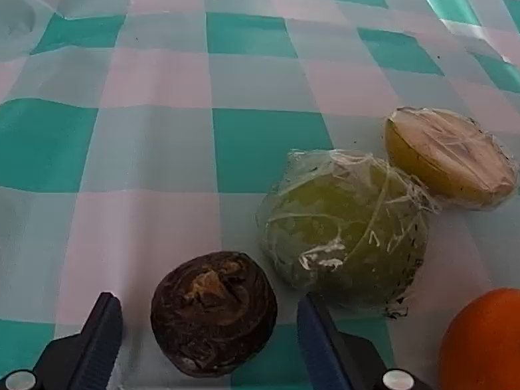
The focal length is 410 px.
Input: distance from the plastic-wrapped green fruit @ (346, 231) to the checked tablecloth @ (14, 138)? No need to be exact.
Output: ~147mm
Input: Which of these is closer to the viewer: the orange or the checked tablecloth?
Output: The orange
Input: How wide does the hand have to open to take the dark brown round fruit @ (214, 312)? No need to be exact.
Output: ~37mm
